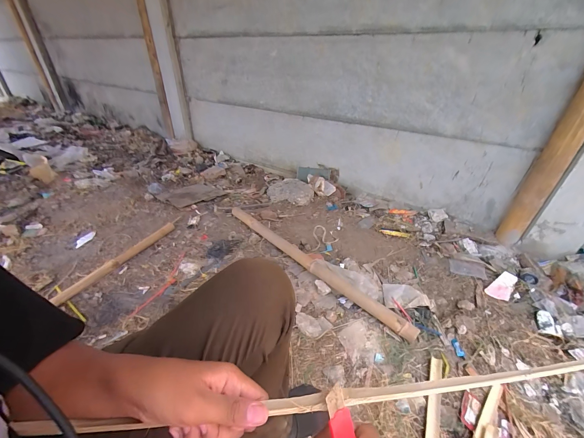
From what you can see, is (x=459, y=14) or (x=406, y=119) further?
(x=406, y=119)

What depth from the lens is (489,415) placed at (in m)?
0.613

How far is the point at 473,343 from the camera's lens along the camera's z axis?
2.471 ft

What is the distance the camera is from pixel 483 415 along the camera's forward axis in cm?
61.3

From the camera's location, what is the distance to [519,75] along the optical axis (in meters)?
0.911

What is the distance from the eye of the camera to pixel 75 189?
4.622 ft

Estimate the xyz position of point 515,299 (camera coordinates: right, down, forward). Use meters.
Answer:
(0.799, 0.288, 0.892)

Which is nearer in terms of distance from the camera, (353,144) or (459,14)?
(459,14)

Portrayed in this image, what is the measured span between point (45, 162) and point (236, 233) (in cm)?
138.2

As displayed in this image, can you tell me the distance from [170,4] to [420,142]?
5.212ft

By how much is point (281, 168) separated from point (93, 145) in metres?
1.431

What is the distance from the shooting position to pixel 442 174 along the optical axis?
122.8 cm

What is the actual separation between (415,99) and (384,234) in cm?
63.6

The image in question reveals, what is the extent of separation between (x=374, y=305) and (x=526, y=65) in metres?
1.005

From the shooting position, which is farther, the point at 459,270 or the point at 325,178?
the point at 325,178

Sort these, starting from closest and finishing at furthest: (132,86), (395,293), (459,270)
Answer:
1. (395,293)
2. (459,270)
3. (132,86)

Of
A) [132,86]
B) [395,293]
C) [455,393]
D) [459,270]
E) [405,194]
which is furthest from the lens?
[132,86]

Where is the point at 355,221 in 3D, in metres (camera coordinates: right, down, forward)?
(0.332, 0.015, 1.307)

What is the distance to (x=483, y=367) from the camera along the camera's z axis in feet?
2.309

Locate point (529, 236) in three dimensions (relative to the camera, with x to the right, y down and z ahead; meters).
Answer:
(1.000, 0.072, 1.056)

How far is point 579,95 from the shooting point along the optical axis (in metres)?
0.820

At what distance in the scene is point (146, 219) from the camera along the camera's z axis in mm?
1242

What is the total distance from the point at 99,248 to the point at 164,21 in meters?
1.384
